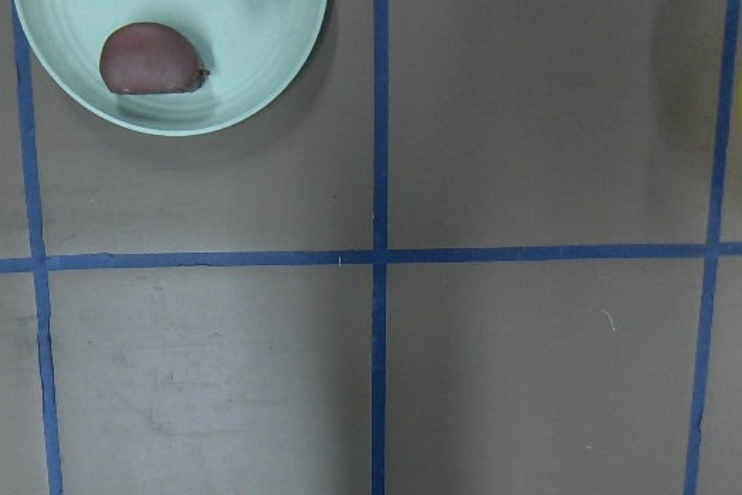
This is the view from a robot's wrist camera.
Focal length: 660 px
Question: Find the true width of the brown bun.
Answer: Roughly 4.2 cm

Question: Can you tell how far the brown bun is from the camera?
Answer: Roughly 40.5 cm

Question: how long is the brown bun
Answer: Roughly 6.1 cm

